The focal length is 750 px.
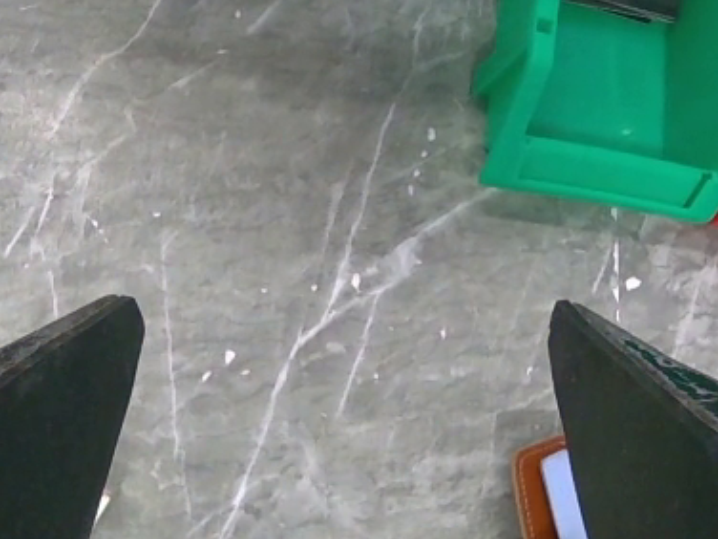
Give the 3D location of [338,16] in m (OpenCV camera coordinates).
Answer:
(-0.010, -0.127, 0.368)

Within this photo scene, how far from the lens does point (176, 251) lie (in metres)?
0.340

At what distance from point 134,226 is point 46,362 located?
0.230 meters

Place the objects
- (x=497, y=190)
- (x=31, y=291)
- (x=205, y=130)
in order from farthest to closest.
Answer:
(x=497, y=190)
(x=205, y=130)
(x=31, y=291)

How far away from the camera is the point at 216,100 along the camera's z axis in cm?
35.1

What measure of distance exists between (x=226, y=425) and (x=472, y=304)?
128mm

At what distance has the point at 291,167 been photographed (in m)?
0.354

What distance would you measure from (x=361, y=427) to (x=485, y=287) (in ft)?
0.295

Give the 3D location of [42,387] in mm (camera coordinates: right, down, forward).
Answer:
(-48, 18, 115)

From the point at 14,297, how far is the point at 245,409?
0.364ft

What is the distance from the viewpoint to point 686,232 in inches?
15.47

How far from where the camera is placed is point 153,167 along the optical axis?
0.342 m

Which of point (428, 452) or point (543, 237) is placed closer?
point (428, 452)

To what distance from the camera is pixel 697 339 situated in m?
0.387

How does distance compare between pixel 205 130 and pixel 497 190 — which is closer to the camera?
pixel 205 130

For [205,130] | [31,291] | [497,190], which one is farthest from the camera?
[497,190]

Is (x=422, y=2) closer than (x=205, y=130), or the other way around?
(x=205, y=130)

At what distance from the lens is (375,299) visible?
35.5 cm

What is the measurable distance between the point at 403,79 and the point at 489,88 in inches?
1.70

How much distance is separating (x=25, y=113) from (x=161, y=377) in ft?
0.436

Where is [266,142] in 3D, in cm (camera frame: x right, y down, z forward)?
(-4.4, -6.1, 35.3)

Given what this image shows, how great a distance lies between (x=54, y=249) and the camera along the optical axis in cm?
32.9

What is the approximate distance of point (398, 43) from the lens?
372mm
